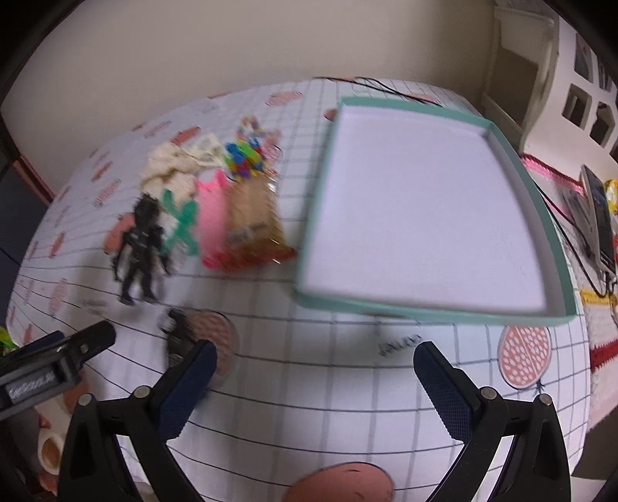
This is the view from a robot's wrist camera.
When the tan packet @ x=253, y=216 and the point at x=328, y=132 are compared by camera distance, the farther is the point at x=328, y=132.
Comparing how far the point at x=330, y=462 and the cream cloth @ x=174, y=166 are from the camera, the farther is the cream cloth @ x=174, y=166.
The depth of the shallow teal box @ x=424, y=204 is 19.0 cm.
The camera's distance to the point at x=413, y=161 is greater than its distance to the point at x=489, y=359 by 9.2 cm.
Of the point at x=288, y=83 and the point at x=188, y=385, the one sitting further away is the point at x=288, y=83.
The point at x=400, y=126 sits 25.4 cm from the camera.
